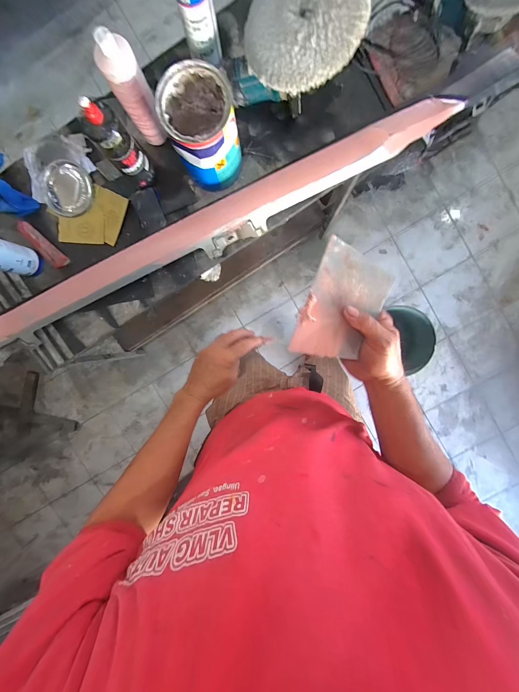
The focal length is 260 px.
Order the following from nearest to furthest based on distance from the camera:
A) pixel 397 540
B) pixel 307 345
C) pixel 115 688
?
pixel 115 688 < pixel 397 540 < pixel 307 345

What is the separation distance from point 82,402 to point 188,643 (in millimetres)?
1693

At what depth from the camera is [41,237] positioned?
783 mm

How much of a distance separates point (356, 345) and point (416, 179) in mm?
1656

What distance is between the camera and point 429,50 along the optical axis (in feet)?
3.187

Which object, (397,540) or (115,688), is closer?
(115,688)

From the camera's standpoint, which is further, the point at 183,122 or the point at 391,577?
the point at 183,122

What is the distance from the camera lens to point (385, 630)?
15.3 cm

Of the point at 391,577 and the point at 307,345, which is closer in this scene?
the point at 391,577

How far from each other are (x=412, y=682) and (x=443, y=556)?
89 mm

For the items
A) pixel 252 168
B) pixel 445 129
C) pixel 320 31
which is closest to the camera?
pixel 320 31

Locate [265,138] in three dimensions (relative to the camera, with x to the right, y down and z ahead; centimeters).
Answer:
(1.9, -62.8, 77.9)

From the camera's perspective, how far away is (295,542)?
193 millimetres

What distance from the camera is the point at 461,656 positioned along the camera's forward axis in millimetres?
146

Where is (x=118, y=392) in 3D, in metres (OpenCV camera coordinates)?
(-0.829, 0.272, 1.506)

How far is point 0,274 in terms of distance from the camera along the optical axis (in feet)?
2.638

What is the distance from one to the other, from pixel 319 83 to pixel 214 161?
0.280 m

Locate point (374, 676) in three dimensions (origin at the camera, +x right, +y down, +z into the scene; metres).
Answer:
(0.060, 0.172, 0.134)

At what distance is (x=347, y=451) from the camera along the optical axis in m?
0.316

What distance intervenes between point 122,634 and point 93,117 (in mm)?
808

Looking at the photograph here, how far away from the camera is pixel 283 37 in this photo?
1.827 feet

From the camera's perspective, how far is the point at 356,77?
3.353 ft

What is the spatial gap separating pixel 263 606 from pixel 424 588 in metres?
0.112
